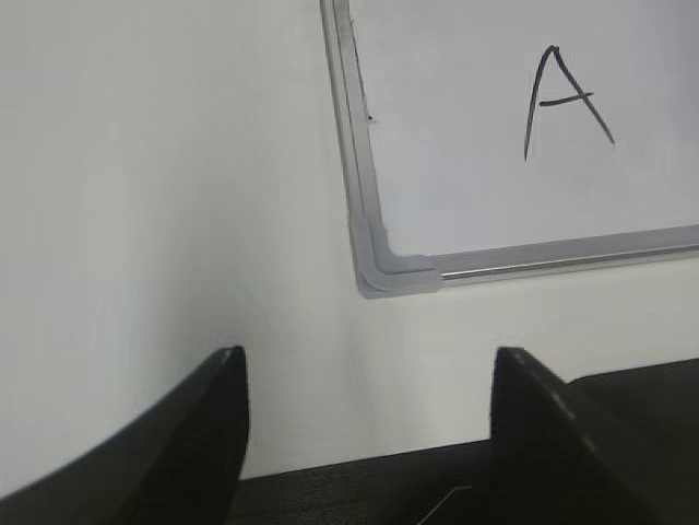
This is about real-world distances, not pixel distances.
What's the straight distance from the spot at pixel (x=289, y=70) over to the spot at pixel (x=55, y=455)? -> 25.8 cm
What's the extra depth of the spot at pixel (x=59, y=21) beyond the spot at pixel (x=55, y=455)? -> 8.9 cm
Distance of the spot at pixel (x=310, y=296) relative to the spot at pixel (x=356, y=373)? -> 4.9 cm
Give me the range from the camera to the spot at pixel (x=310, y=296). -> 30.3 cm
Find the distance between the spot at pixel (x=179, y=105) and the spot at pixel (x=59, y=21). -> 10.8 cm
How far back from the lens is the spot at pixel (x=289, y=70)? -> 35.2 cm
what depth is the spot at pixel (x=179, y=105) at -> 34.3 cm
